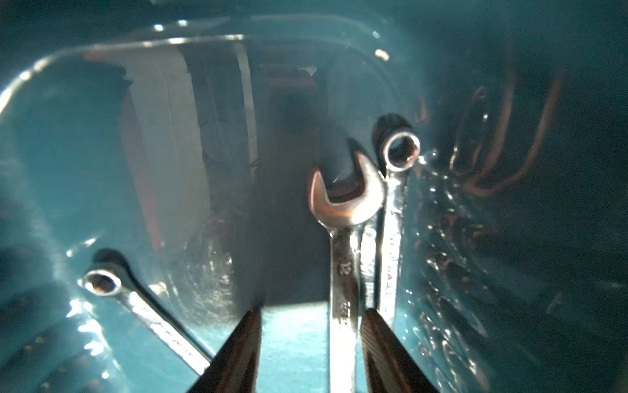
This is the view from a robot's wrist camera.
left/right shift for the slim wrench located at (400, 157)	1.2 inches to the right
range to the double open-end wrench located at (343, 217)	3.2 inches
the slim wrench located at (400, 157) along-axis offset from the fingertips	0.4 inches
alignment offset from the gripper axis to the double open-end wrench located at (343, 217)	0.5 inches to the right, 1.8 inches up
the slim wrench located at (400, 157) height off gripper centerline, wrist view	2.5 inches up
